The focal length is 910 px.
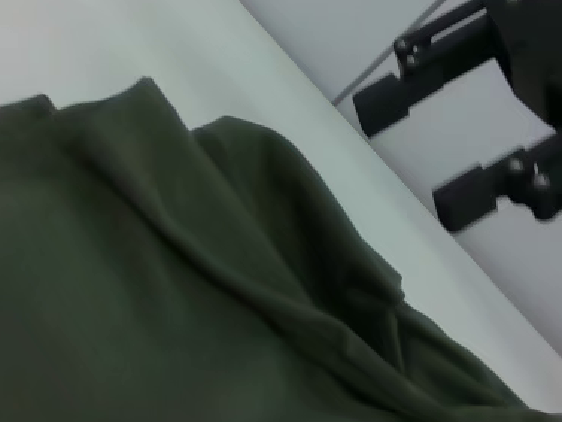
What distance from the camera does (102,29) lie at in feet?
1.87

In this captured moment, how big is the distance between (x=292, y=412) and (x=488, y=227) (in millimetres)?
449

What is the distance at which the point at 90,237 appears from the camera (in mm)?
381

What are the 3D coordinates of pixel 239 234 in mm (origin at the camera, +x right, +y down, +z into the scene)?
(-21, 12, 466)

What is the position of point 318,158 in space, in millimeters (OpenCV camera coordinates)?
(28, -40, 700)

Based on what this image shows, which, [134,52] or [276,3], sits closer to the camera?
[134,52]

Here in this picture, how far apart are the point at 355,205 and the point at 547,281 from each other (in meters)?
0.21

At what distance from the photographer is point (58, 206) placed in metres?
0.38

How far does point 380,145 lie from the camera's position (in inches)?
32.60

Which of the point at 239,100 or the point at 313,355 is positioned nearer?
the point at 313,355

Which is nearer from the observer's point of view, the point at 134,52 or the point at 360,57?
the point at 134,52

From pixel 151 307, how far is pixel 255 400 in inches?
2.34

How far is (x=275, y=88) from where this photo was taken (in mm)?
740

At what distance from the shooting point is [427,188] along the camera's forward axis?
82.0cm

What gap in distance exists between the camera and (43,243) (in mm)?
351

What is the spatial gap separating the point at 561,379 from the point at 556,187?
0.46 metres

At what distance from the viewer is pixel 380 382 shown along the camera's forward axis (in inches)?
18.15

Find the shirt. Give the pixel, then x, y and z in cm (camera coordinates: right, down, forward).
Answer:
[100, 345], at (-6.7, 5.0, 33.6)
